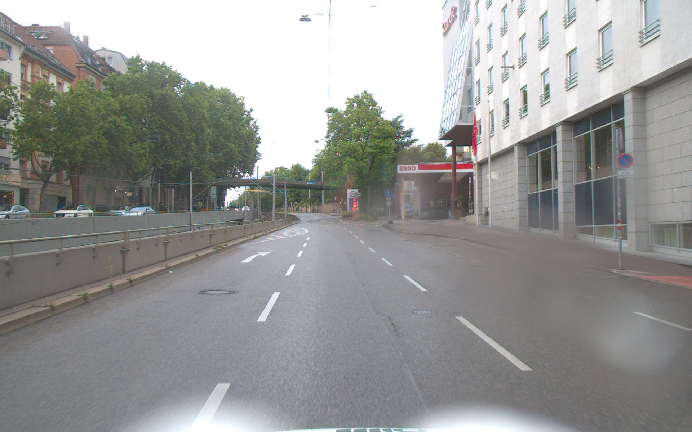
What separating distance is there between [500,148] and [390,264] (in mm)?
22326

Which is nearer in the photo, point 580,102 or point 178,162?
point 580,102

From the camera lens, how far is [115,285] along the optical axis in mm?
10835

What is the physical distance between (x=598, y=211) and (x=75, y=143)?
155 ft

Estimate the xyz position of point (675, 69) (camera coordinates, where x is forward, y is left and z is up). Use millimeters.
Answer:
(19233, -10717, 4520)

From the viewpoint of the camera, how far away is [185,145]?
76474 mm

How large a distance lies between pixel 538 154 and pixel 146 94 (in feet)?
185

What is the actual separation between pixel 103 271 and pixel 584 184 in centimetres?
2241

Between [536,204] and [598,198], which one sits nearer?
[598,198]

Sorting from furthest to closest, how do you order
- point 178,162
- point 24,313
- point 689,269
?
point 178,162 → point 689,269 → point 24,313

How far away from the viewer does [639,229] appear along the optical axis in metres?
21.3

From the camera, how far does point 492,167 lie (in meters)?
41.1

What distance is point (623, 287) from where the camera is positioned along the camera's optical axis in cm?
1232

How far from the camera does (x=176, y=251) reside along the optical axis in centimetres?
1757

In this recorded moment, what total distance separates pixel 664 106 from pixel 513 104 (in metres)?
14.9

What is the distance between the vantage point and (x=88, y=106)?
2179 inches

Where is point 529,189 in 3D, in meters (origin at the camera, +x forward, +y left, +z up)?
(34.08, -10.41, 1.26)

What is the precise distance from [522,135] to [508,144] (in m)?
2.41

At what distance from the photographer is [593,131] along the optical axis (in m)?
25.9

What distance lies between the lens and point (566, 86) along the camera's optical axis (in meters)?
27.2

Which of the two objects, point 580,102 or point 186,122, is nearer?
point 580,102

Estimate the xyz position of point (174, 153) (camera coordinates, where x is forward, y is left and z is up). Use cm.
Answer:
(7529, 2289, 722)

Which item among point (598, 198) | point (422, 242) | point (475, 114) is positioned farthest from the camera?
point (475, 114)
